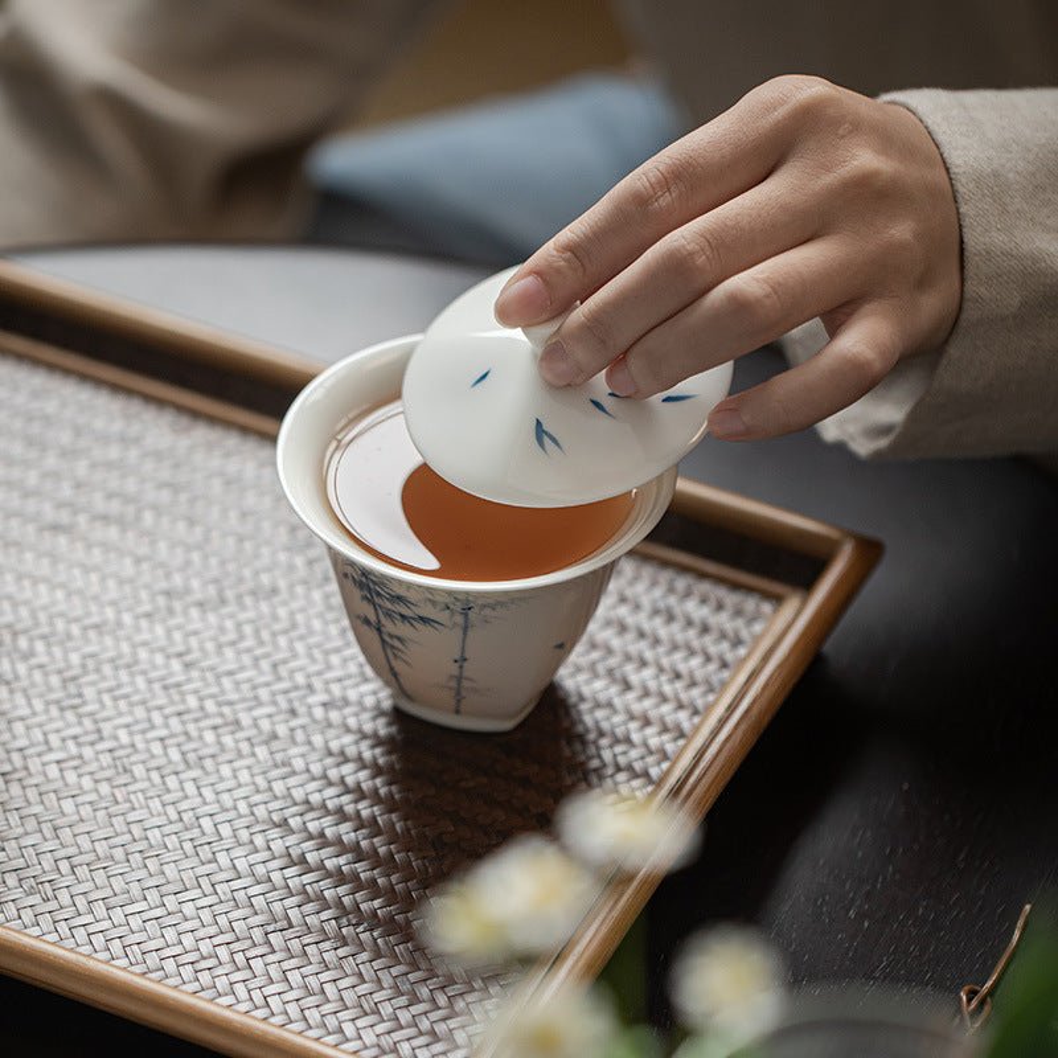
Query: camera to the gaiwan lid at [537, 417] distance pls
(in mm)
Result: 503
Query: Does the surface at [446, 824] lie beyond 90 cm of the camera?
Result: Nope.
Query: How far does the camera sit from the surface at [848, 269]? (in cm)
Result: 52.9
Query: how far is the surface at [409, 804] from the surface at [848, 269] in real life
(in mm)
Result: 180
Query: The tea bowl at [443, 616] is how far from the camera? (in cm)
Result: 52.0
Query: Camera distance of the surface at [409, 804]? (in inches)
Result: 21.6
